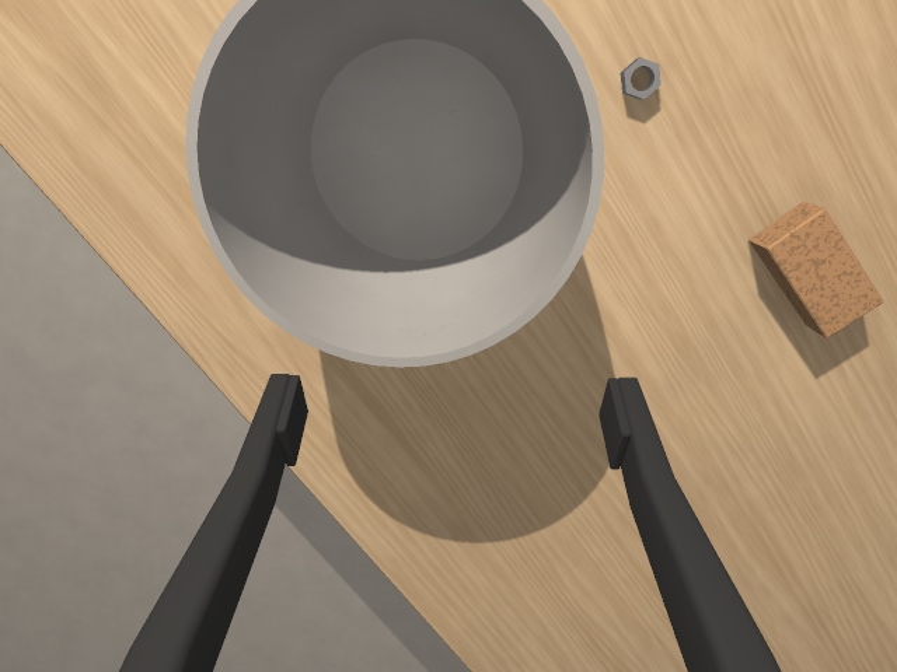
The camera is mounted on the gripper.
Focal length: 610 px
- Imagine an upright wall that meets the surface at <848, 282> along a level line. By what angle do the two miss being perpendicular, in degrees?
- 0 deg
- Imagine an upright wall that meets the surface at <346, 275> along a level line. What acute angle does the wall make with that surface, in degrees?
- 14 deg
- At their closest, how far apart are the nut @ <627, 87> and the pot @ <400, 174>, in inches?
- 1.7 inches
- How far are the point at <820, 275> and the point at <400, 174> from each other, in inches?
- 8.4 inches
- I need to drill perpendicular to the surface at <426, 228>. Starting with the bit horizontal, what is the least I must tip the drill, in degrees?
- 90 deg
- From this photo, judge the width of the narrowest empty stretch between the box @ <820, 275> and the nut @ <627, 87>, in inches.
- 3.6 inches
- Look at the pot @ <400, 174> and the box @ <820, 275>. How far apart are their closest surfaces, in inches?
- 4.3 inches
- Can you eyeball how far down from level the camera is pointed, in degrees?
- 70 deg
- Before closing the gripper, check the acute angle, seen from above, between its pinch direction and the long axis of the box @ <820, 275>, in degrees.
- 50 deg
